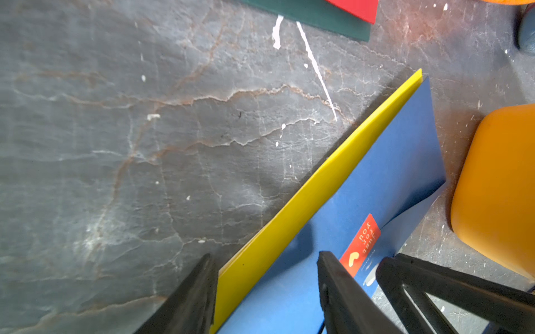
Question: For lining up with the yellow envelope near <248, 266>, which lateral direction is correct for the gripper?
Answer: left

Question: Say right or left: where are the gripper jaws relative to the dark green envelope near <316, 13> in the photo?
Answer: left

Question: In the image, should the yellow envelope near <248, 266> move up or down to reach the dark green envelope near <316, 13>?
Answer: up

